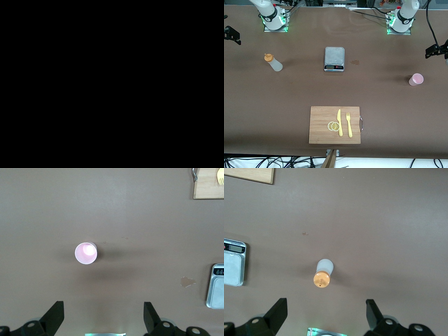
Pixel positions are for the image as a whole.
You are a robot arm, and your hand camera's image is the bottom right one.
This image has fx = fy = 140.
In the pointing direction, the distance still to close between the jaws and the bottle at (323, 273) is 27 centimetres.
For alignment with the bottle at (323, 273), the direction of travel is left.
